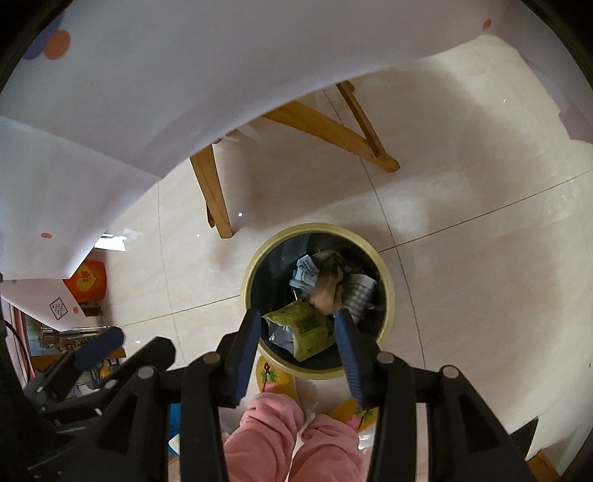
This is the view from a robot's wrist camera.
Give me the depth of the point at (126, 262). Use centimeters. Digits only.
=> 88.3
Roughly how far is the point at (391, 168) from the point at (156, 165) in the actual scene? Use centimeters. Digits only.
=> 53.7
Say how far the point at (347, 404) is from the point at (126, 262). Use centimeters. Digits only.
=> 110.2
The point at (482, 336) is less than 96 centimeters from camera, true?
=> yes
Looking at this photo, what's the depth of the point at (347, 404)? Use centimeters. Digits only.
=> 50.2
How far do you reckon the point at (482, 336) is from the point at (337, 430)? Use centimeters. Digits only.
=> 43.8
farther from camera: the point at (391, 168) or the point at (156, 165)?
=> point at (391, 168)
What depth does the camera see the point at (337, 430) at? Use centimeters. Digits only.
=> 40.0
